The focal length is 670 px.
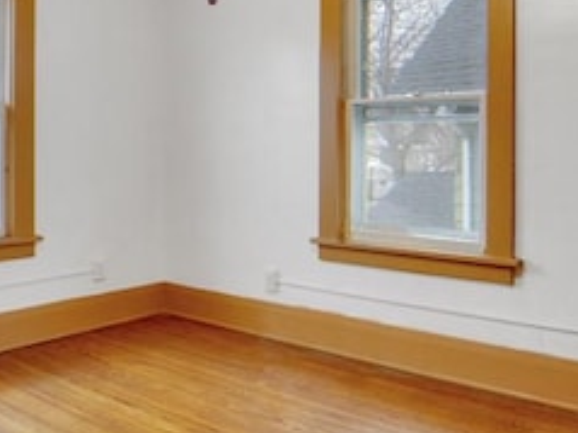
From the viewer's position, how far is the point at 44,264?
4.01 m

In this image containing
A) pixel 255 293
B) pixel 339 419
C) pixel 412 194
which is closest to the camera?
pixel 339 419

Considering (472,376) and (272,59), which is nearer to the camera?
(472,376)

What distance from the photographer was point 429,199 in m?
3.44

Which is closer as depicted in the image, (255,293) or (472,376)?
(472,376)

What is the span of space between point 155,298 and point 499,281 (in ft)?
7.90

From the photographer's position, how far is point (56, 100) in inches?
156

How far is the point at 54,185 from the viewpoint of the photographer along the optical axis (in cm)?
402

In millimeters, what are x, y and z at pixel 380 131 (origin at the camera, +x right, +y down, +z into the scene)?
(496, -467, 3597)

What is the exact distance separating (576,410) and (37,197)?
3.03 metres

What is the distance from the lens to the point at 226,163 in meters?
4.26

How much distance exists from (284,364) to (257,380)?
0.98ft

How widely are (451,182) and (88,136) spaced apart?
224 centimetres

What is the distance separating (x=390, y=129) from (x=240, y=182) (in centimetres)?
109

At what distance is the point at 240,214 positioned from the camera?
13.8ft

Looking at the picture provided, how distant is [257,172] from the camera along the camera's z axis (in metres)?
4.11

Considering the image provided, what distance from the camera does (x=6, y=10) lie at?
3.74 meters

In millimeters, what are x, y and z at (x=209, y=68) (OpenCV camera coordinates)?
(-521, -971, 4290)

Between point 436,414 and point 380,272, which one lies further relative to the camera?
point 380,272

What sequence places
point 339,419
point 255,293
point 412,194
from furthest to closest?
point 255,293, point 412,194, point 339,419

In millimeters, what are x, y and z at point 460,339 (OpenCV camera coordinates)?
(824, 579, 3307)

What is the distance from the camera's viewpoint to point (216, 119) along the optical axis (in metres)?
4.29

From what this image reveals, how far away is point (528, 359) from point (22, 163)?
2.86 metres
